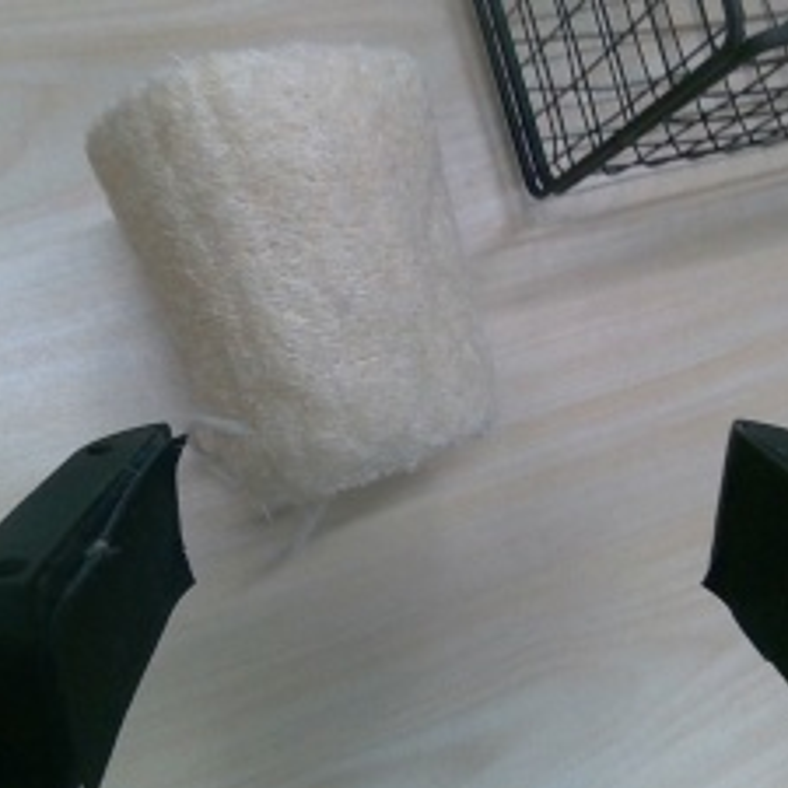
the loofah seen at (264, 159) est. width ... 5 cm
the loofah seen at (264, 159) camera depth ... 12 cm
